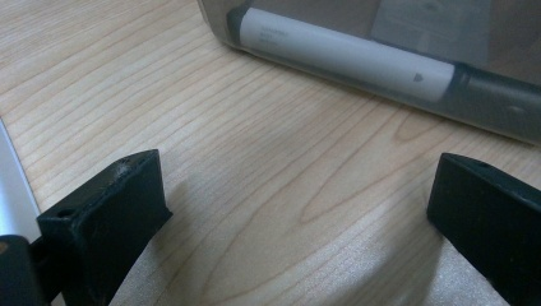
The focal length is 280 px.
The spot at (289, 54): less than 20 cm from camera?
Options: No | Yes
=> Yes
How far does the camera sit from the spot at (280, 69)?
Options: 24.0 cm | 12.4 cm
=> 12.4 cm
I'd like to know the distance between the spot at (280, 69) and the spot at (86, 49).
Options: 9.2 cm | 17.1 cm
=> 9.2 cm
